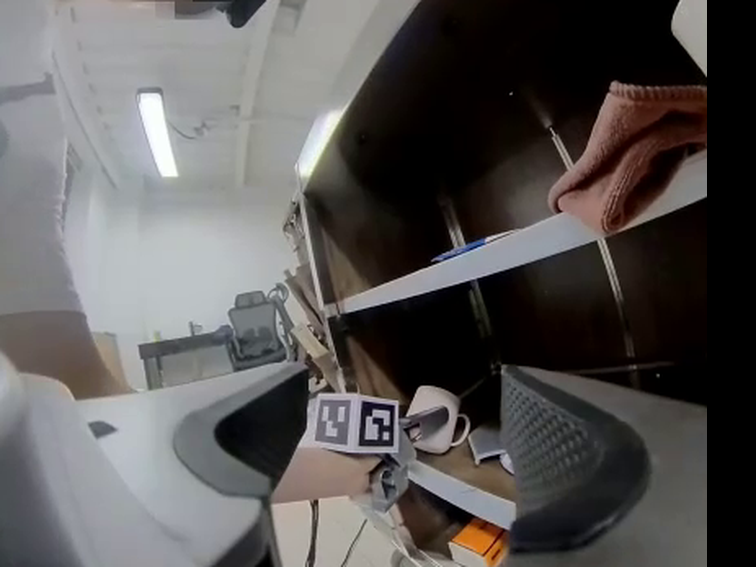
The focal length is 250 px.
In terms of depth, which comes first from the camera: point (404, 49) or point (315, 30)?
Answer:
Point (404, 49)
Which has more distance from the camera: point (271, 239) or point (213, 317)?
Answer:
Point (271, 239)
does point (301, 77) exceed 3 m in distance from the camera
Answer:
No
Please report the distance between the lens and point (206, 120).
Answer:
1.88 m
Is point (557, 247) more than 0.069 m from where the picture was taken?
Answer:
Yes
